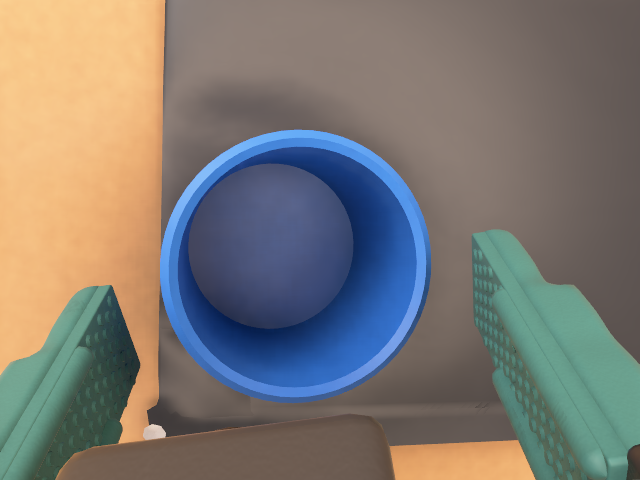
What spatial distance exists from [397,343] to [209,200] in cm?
8.0

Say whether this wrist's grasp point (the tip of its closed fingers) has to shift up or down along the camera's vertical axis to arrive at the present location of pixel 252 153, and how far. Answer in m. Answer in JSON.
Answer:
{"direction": "up", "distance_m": 0.037}

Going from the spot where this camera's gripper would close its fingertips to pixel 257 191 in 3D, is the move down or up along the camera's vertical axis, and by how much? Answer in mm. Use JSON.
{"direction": "up", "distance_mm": 33}

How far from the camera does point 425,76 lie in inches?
7.71

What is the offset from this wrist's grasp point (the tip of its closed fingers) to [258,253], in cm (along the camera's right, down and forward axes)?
(-1.5, -1.2, 3.6)

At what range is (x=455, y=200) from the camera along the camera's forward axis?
0.670 ft

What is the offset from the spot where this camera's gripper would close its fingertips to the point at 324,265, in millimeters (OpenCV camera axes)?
(8, -8, 42)

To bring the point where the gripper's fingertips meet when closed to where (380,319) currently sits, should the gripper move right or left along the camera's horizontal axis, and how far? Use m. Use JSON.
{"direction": "right", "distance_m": 0.023}

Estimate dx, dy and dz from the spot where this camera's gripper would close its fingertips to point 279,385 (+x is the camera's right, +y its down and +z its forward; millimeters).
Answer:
(-4, 20, -13)

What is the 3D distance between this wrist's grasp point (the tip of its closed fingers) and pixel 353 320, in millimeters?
25

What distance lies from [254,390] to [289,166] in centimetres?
8.1

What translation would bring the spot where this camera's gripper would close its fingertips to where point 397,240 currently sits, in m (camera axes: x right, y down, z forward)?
(0.028, -0.017, 0.002)

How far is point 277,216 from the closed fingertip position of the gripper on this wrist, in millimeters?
45

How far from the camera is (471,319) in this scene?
211mm

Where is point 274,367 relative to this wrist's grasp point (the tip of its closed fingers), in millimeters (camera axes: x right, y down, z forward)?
(-6, 18, 0)

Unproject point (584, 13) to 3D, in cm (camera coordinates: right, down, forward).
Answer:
(9.1, -7.8, 19.8)

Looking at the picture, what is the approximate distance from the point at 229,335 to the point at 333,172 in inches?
2.27

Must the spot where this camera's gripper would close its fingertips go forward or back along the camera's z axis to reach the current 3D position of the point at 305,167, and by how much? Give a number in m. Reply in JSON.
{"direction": "forward", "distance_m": 0.030}

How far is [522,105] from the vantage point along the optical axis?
20.0cm

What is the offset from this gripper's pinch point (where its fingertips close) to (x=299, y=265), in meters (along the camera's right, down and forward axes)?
(-0.001, -0.008, 0.040)
